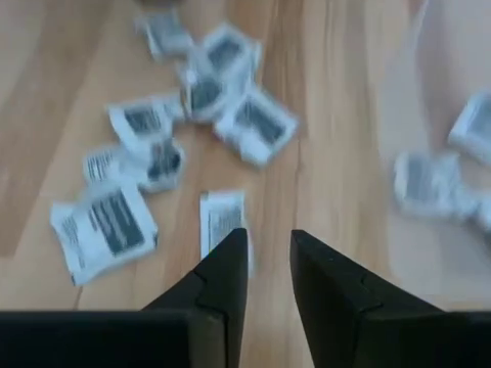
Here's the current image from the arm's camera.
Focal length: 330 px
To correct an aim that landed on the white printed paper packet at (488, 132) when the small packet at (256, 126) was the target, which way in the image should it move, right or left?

left

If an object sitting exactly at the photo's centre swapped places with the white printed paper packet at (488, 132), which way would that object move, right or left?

right

